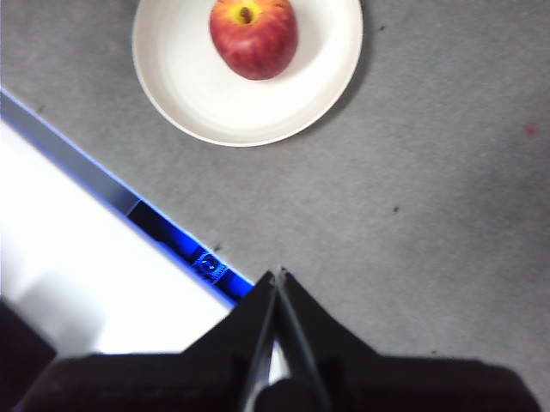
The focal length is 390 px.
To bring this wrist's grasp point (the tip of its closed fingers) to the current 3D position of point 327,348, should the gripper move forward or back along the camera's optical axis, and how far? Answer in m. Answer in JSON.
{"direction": "back", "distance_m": 0.052}

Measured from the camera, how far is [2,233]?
1.192 feet

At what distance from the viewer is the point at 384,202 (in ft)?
1.122

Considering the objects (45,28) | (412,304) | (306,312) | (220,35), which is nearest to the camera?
(306,312)

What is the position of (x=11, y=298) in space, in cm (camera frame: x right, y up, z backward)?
(-25.0, -8.7, -35.9)

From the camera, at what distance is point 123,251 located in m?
0.356

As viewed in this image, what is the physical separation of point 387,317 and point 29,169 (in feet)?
1.167

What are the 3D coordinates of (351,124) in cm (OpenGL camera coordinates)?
(6.3, 7.3, -34.9)

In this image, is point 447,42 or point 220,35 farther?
point 447,42

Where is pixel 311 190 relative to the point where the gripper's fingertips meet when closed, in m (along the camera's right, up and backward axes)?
(0.027, 0.038, -0.215)

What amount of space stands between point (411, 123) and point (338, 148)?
68mm

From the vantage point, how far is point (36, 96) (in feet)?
1.218

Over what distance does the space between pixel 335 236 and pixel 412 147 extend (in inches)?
4.09

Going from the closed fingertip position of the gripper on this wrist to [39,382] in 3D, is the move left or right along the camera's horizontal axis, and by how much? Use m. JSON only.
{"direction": "left", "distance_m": 0.033}

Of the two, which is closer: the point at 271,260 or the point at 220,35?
the point at 220,35

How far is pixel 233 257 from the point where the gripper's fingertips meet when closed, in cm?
22.0

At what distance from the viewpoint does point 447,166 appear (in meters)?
0.339

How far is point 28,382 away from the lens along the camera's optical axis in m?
0.334

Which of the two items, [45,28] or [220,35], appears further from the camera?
[45,28]

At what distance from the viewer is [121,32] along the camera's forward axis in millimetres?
371

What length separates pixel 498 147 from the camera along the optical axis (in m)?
0.337

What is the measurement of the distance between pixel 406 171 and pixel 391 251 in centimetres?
7.2

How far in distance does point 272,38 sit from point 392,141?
5.34 inches

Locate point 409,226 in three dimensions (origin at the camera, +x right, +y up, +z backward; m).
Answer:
(0.111, -0.019, -0.339)

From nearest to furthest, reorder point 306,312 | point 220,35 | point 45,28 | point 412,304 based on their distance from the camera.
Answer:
point 306,312 → point 220,35 → point 412,304 → point 45,28

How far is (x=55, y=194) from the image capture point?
364 millimetres

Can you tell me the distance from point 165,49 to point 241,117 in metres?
0.096
